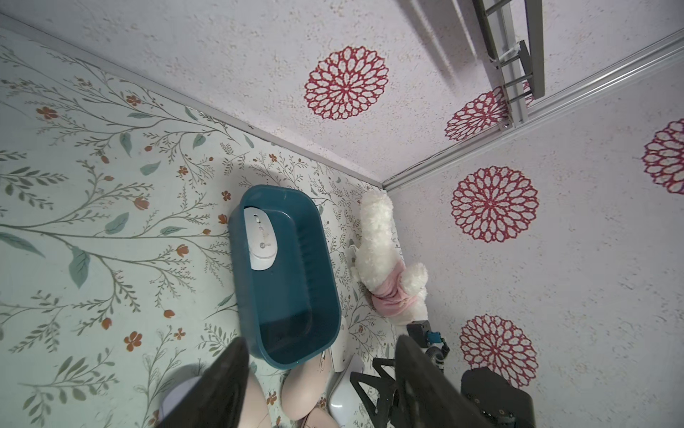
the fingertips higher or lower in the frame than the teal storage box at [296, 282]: lower
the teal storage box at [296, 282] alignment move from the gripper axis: 2 inches left; 8 inches down
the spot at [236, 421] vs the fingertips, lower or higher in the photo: lower
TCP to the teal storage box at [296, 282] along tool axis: 10 inches
